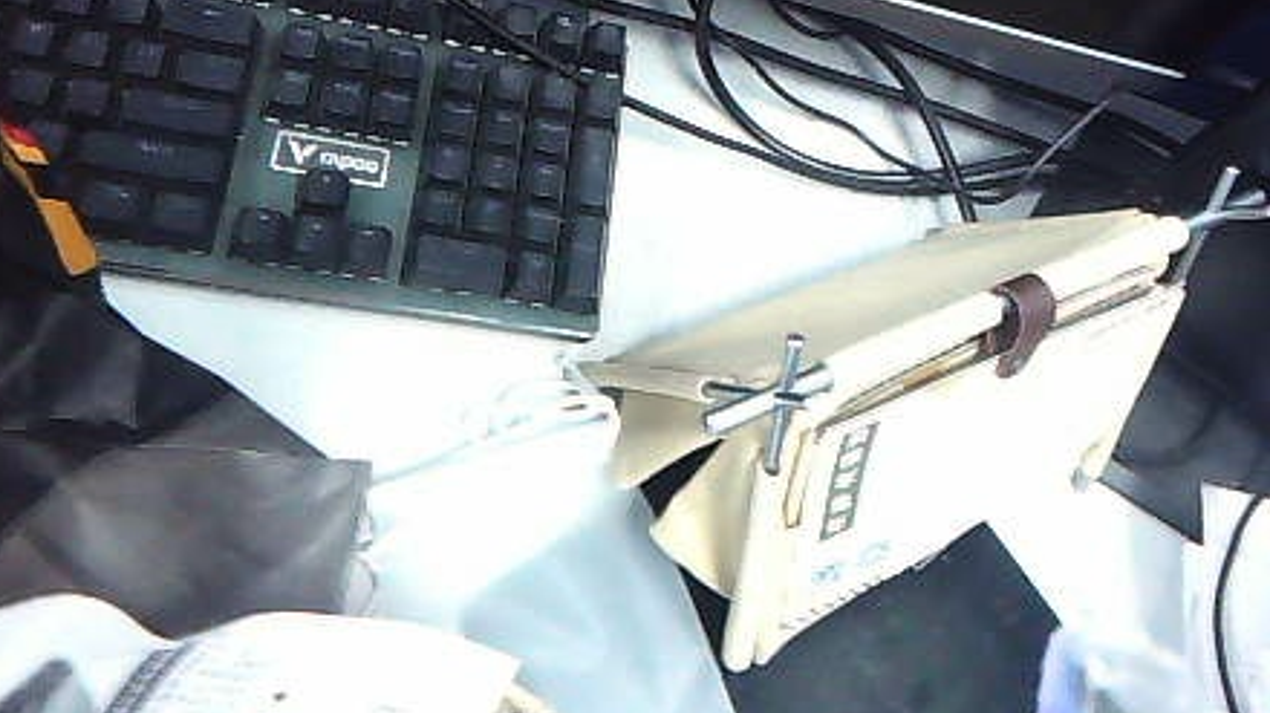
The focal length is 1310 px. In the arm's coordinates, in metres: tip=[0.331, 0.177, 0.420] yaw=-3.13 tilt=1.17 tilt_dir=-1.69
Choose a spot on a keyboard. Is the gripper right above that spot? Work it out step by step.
Keyboard: pixel (252, 125)
Going straight down, the gripper lands: below the image
Error right in the image: about -0.066 m
Error up in the image: about 0.268 m
Image right, in the arm's axes = (cos(yaw), sin(yaw)) = (cos(-3.13), sin(-3.13)) = (-1.000, -0.012)
Image up, in the arm's axes = (-sin(yaw), cos(yaw)) = (0.012, -1.000)
Move = error right * image right + error up * image up = -0.066 * (-1.000, -0.012) + 0.268 * (0.012, -1.000) = (0.069, -0.267) m
New position = tip + move = (0.331, 0.177) + (0.069, -0.267) = (0.400, -0.090) m
Distance to move = sqrt(0.069^2 + (-0.267)^2) = 0.276 m
Lined up (within 0.02 m)? 0.276 >= 0.02, so no
